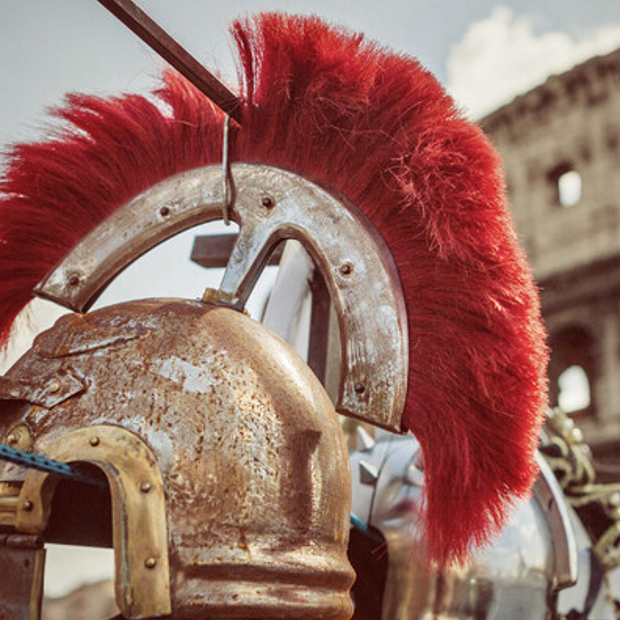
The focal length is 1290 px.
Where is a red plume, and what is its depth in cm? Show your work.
Pixel: (368, 165)
Opposite edges: (68, 99), (542, 357)
Size in pixels = sqrt((542 - 68)**2 + (357 - 99)**2) = 540 px
Physical size ~ 35.6 cm
Distance = focal length * physical size / size in pixels = 1290 * 35.6 / 540 = 85.0 cm
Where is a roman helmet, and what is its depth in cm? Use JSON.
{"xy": [470, 594], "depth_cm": 108.6}
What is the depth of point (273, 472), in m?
0.727
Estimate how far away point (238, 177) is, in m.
0.844
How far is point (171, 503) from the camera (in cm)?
70.1
